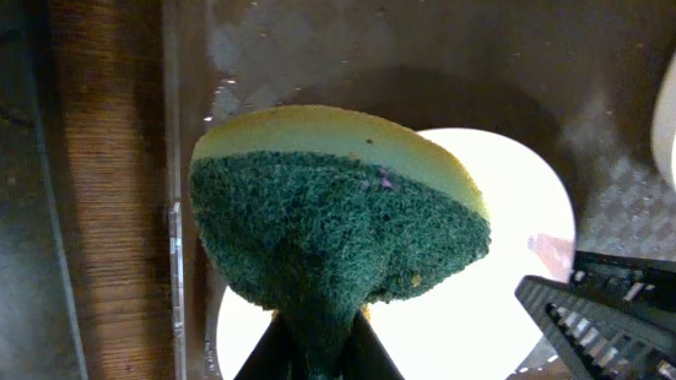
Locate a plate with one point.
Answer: [518, 245]
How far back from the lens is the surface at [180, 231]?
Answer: ~6.5 inches.
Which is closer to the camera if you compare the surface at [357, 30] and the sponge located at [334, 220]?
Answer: The sponge located at [334, 220].
